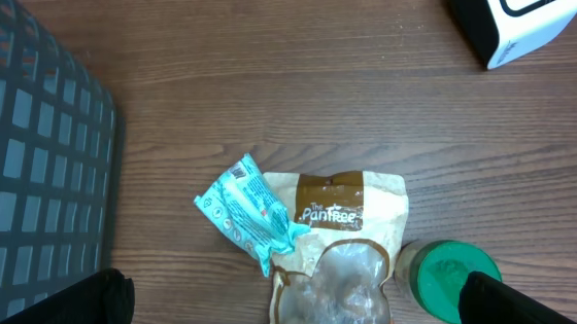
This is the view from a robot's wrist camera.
The picture puts the surface at <357, 260> at a depth of 32.8 cm.
With the surface at <407, 274> set to zero depth, the surface at <497, 209> sits at 5.7 cm.
The surface at <497, 209> and the surface at <407, 274> are 13.7 cm apart.
Looking through the camera, the surface at <346, 7> is about 41.7 cm away.
Looking through the camera, the surface at <522, 38> is about 34.0 cm away.
